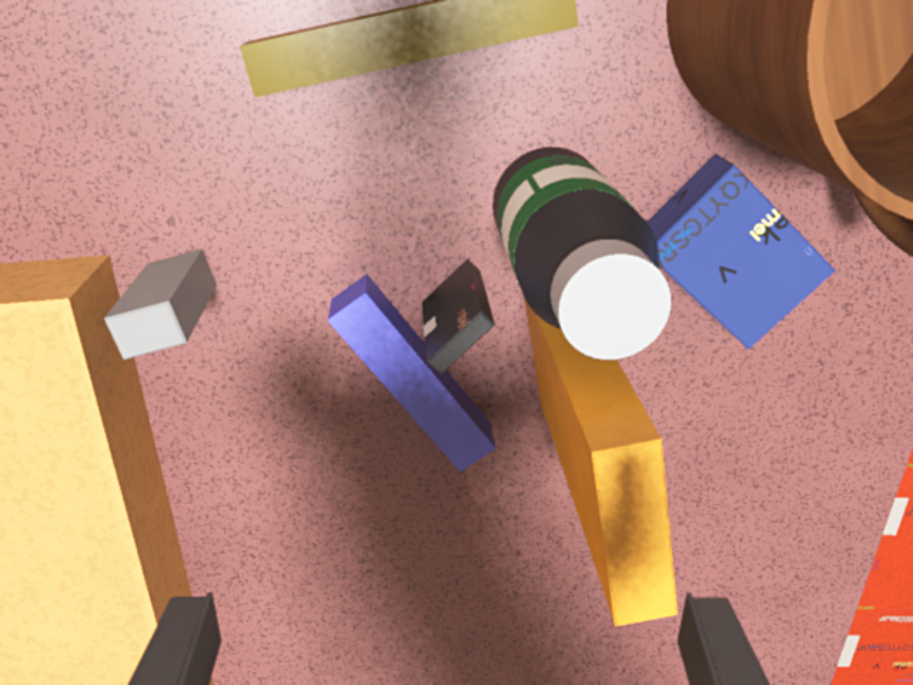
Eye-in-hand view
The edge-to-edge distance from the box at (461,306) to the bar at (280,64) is 7.6 cm.
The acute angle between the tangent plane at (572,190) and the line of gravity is 0 deg.
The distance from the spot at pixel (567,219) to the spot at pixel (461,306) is 6.5 cm.
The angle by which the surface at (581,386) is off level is 90 deg.
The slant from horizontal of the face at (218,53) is 0 deg.
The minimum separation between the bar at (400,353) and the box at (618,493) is 2.3 cm.
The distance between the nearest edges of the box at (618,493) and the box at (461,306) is 1.6 cm.
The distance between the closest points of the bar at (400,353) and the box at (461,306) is 1.0 cm.
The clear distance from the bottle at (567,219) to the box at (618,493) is 0.4 cm.
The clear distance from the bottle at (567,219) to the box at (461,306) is 1.5 cm.
